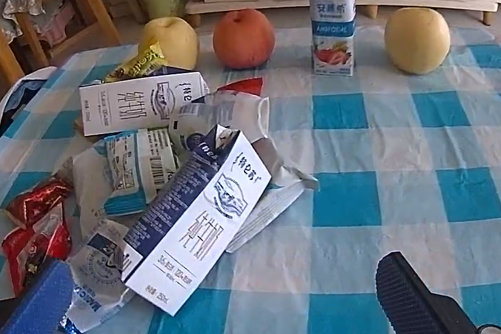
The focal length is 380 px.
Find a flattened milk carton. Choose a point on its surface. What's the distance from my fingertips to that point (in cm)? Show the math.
Where the fingertips would meet: at (230, 258), depth: about 12.9 cm
Flattened milk carton: at (201, 227), depth: about 24.9 cm
Ahead = object depth - fingertip depth = 24.9 - 12.9 = 12.0 cm
Right of the fingertips: about -1.9 cm
Down from the fingertips: about 1.2 cm
Straight-line distance = sqrt(ahead^2 + right^2 + down^2) = sqrt(12.0^2 + (-1.9)^2 + 1.2^2) = 12.2 cm
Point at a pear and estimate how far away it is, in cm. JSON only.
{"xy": [417, 38], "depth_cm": 36.1}
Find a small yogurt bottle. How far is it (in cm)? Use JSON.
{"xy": [333, 25], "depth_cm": 37.7}
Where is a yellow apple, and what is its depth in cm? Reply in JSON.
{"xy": [171, 42], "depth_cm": 43.6}
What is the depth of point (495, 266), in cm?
21.9
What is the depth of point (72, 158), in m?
0.36
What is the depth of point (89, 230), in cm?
30.0
